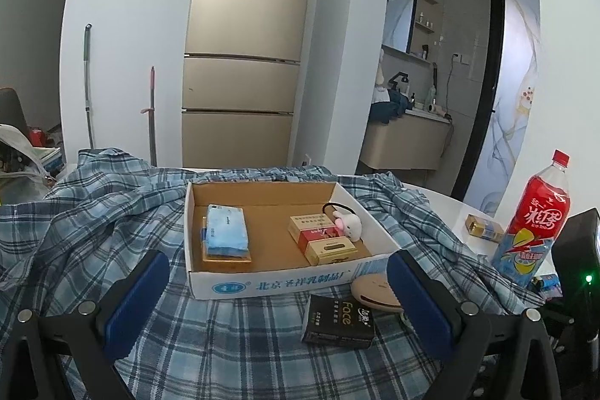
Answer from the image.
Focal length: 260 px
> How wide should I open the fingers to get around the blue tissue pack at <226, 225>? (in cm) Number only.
4.3
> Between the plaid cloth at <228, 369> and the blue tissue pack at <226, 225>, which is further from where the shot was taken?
blue tissue pack
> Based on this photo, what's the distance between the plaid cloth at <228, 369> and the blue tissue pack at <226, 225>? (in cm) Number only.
14.8
